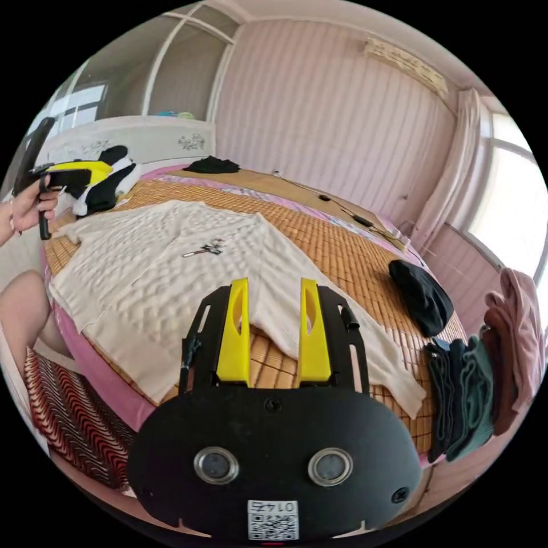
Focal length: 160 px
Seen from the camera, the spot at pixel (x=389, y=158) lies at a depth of 132cm.
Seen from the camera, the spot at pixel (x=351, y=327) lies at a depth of 8cm.
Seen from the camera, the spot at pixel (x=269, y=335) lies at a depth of 28cm.
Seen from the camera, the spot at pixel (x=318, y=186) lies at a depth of 180cm.
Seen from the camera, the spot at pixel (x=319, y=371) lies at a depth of 6cm.
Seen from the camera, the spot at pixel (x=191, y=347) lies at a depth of 7cm.
